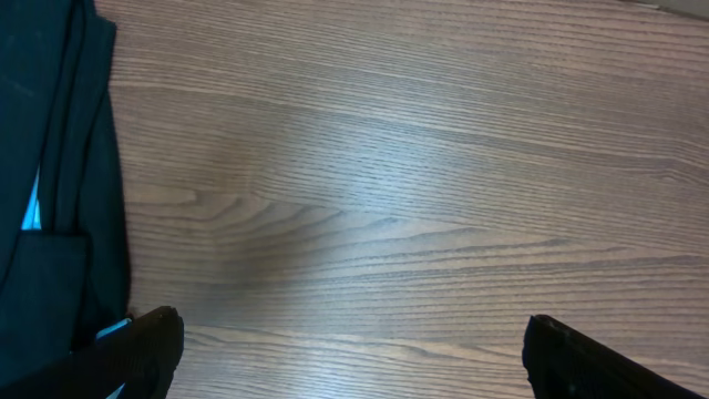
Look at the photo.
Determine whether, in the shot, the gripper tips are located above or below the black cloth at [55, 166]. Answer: Below.
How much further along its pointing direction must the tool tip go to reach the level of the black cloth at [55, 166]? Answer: 7.8in.
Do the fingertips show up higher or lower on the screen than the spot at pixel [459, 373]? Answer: Higher.
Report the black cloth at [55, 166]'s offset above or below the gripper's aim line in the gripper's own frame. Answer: Down by 1.2in.
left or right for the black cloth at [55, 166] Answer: Left.
